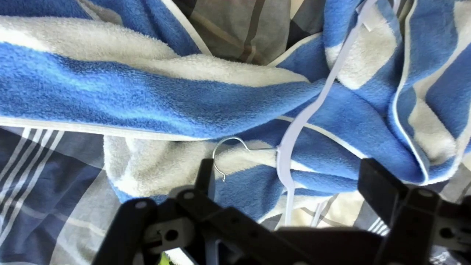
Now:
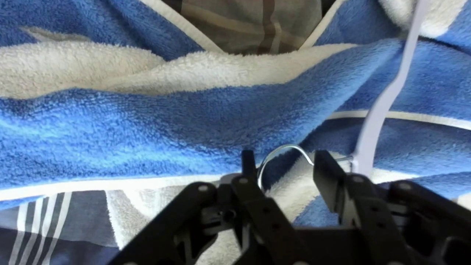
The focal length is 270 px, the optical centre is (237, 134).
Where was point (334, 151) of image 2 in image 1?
[267, 141]
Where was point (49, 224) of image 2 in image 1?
[48, 138]
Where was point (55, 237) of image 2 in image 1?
[51, 148]
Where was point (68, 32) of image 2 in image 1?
[105, 7]
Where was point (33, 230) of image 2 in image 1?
[34, 139]
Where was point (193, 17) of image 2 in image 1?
[198, 22]
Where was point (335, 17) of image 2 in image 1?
[293, 53]
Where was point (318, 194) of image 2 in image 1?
[248, 168]
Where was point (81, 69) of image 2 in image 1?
[118, 46]
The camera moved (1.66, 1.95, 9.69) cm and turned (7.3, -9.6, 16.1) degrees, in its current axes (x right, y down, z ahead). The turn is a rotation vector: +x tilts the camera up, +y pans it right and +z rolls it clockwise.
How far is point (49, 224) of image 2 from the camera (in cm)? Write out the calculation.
In image 1: (48, 138)
Lens distortion: small
With the camera's turn undone = (48, 138) rotated by (-7.3, 9.6, -16.1) degrees = (118, 213)
Shift in x = 118 - 49 = 69 px
Pixels from centre = 118 - 237 = -119 px
Depth = (focal length * move right - pixels from centre * move ahead) / shift = (270 * 1.66 - (-119) * 9.69) / 69 = (448.2 - (-1153.11)) / 69 = 1601.31 / 69 = 23.2 cm
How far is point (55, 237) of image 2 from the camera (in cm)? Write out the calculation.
In image 1: (51, 148)
Lens distortion: small
With the camera's turn undone = (51, 148) rotated by (-7.3, 9.6, -16.1) degrees = (122, 222)
Shift in x = 122 - 55 = 67 px
Pixels from centre = 122 - 237 = -115 px
Depth = (focal length * move right - pixels from centre * move ahead) / shift = (270 * 1.66 - (-115) * 9.69) / 67 = (448.2 - (-1114.35)) / 67 = 1562.55 / 67 = 23.3 cm
